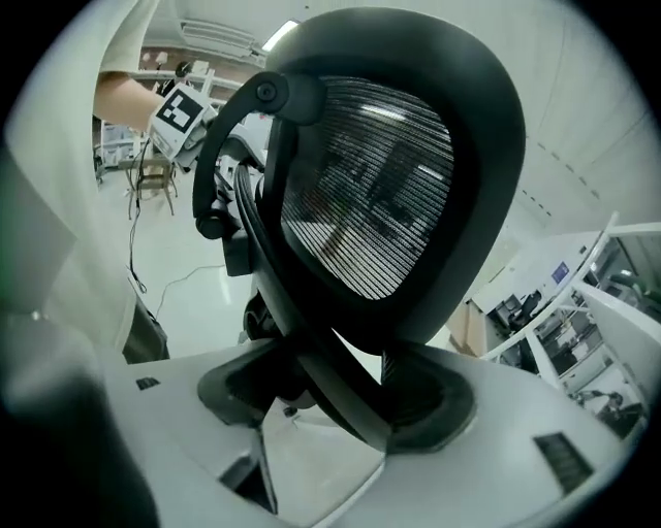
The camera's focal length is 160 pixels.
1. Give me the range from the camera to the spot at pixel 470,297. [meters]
2.83
